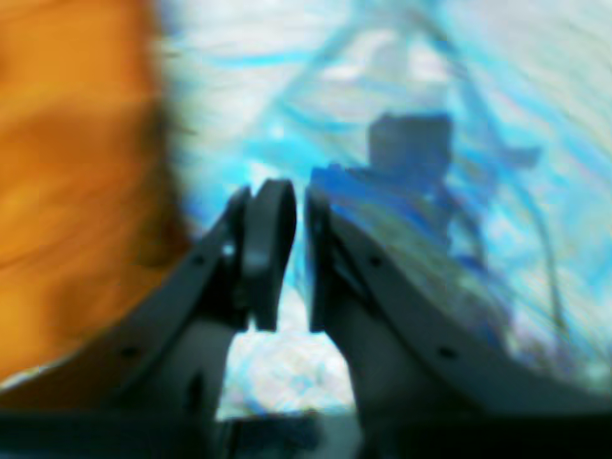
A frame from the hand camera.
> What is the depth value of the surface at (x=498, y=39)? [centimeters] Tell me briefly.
The surface at (x=498, y=39) sits 17.8 cm from the camera.
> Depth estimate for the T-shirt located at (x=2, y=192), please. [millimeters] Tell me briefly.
In this image, the depth of the T-shirt located at (x=2, y=192) is roughly 196 mm.
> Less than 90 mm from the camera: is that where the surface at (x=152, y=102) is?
No
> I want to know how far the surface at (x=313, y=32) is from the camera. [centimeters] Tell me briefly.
From the viewpoint of this photo, the surface at (x=313, y=32) is 17.9 cm away.
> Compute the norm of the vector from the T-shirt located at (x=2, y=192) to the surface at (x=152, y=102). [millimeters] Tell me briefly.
Between the T-shirt located at (x=2, y=192) and the surface at (x=152, y=102), the distance is 106 mm.
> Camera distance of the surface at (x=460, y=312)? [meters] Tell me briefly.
The distance between the lens and the surface at (x=460, y=312) is 0.228 m.
